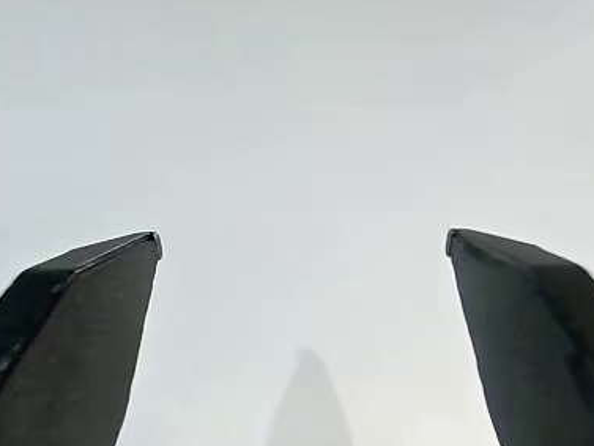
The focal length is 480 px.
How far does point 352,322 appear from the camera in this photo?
0.485ft

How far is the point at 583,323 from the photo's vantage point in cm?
6.0

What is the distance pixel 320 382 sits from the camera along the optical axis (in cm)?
13.3

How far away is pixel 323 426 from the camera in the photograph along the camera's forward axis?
125mm

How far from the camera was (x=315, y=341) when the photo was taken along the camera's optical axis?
142 mm

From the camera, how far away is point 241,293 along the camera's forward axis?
0.15 m

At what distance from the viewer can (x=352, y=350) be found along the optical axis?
141 mm

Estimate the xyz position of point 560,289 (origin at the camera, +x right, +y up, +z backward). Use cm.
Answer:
(3.6, -0.9, -6.6)

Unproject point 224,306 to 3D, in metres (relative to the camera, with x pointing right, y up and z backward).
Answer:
(-0.022, -0.025, -0.144)

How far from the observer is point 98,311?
0.08 metres

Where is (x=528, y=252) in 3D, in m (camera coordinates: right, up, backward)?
(0.039, -0.005, -0.079)

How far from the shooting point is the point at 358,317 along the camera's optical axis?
14.9 centimetres
